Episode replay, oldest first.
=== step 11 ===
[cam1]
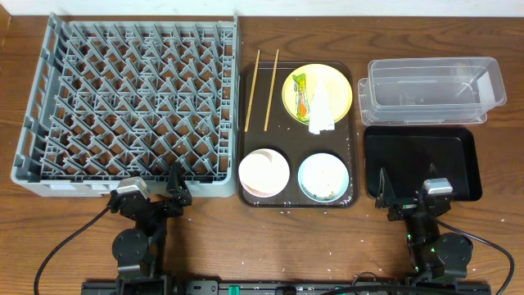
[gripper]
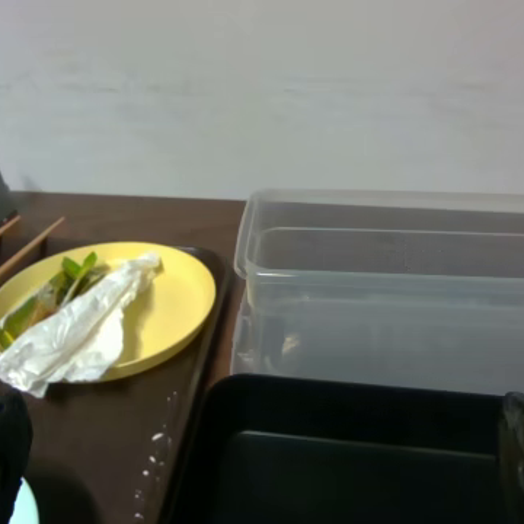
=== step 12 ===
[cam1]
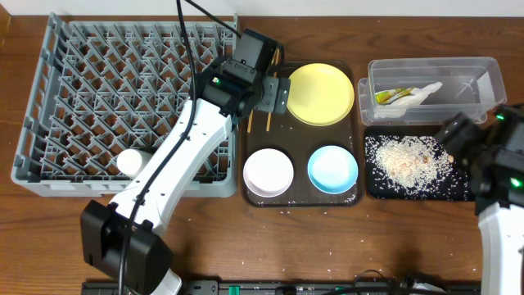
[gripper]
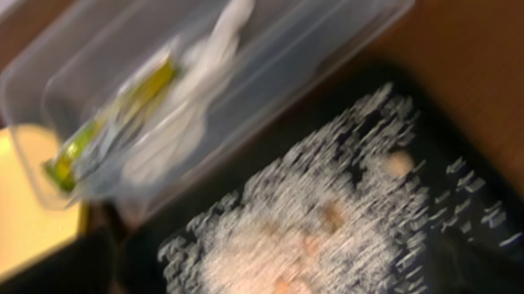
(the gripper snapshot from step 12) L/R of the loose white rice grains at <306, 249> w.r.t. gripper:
right
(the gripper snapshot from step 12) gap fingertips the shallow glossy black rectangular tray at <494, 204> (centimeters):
22.0
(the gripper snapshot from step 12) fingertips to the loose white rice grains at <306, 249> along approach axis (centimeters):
14.0
